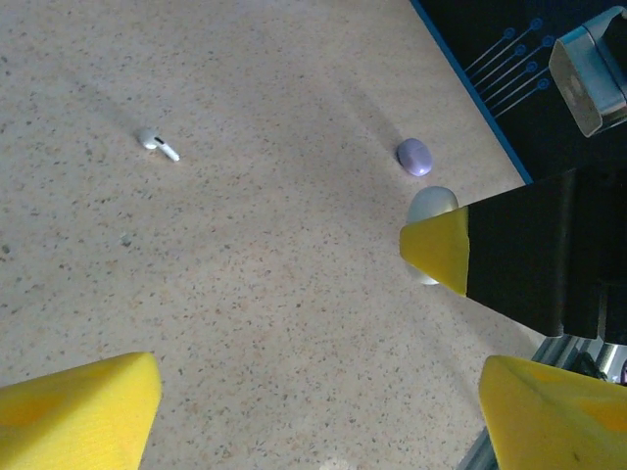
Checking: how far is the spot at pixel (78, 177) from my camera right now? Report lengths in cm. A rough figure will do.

26 cm

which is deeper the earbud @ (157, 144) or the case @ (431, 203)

the earbud

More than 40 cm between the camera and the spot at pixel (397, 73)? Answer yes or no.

yes

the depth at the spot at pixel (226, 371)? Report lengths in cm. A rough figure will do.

26 cm

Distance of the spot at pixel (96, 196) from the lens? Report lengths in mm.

259 mm

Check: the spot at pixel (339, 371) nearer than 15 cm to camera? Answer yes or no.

no

